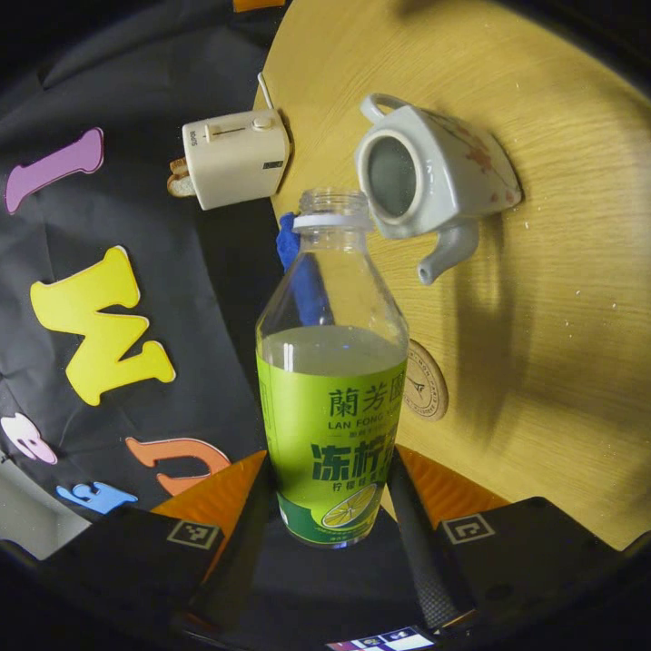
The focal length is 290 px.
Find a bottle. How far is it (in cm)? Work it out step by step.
Pixel: (332, 325)
Edge pixels: (258, 368), (404, 368)
Size in pixels = 404 - 258 = 146 px
True size: about 5.2 cm
Depth = focal length * true size / size in pixels = 290 * 5.2 / 146 = 10.3 cm
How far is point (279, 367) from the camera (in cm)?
9.5
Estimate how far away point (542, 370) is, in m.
0.144
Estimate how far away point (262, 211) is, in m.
0.531
